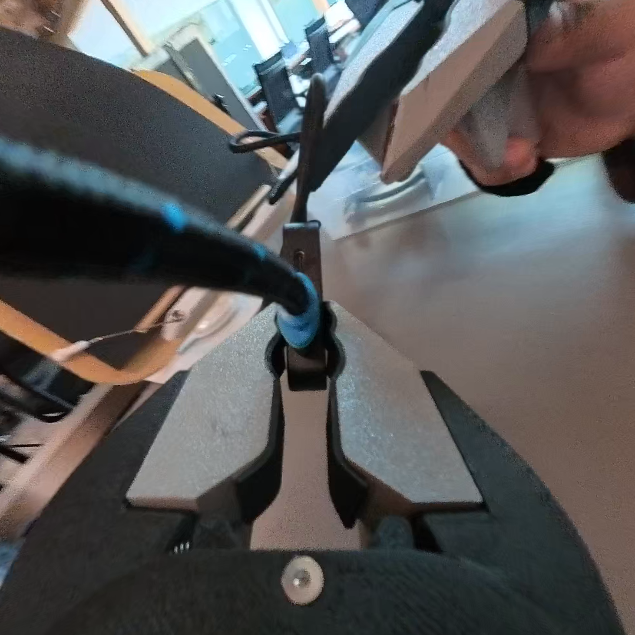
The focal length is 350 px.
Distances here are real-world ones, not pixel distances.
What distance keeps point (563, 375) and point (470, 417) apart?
14.6 centimetres

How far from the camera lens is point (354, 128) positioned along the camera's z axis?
0.16 m

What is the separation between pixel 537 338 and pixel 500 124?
0.13m

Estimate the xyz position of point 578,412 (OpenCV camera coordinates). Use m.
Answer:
(0.128, 0.047, 0.174)

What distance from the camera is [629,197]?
24.5 centimetres

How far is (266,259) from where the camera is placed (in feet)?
0.22

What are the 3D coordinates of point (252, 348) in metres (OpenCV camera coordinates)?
(-0.020, 0.009, 0.102)

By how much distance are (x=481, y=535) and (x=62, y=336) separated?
0.31 metres

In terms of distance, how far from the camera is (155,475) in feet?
0.21

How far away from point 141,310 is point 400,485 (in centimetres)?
28.7

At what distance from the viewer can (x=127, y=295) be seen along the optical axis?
0.29m

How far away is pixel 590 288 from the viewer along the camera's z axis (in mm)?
220

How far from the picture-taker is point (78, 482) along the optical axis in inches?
2.50

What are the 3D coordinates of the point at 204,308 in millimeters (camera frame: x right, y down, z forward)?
(-107, -7, 324)

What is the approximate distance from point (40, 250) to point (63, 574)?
0.160 ft

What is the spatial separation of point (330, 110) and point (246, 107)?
0.99 meters

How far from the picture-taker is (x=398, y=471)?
6.8 centimetres

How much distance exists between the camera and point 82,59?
40.8 cm
